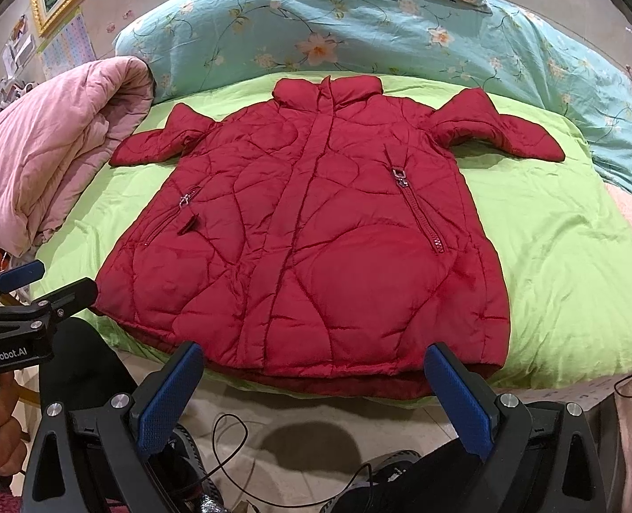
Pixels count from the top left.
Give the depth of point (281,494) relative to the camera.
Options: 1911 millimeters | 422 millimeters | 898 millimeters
422 millimeters

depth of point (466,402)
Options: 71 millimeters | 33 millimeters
71 millimeters

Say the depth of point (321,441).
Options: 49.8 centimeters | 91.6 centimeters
49.8 centimeters

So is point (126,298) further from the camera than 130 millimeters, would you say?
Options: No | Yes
Yes

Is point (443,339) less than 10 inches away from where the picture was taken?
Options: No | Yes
Yes

